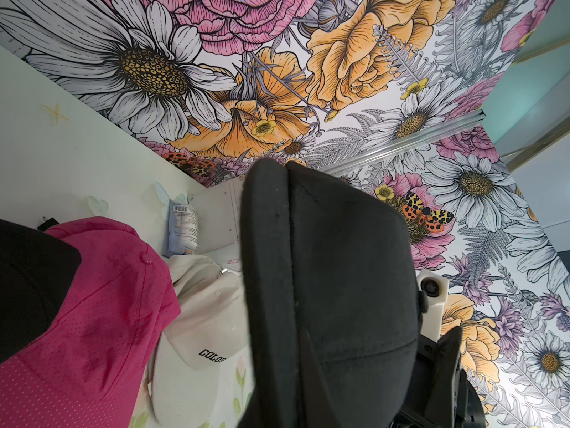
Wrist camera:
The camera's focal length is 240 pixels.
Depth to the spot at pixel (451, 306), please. 72.1 centimeters
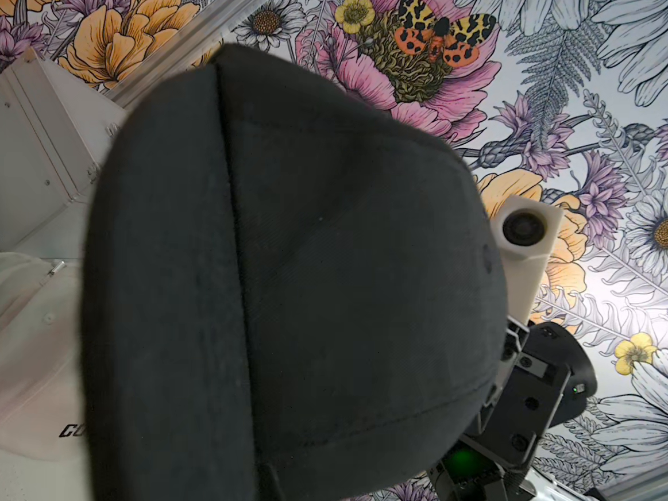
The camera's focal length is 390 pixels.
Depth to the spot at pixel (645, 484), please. 76.5 centimeters
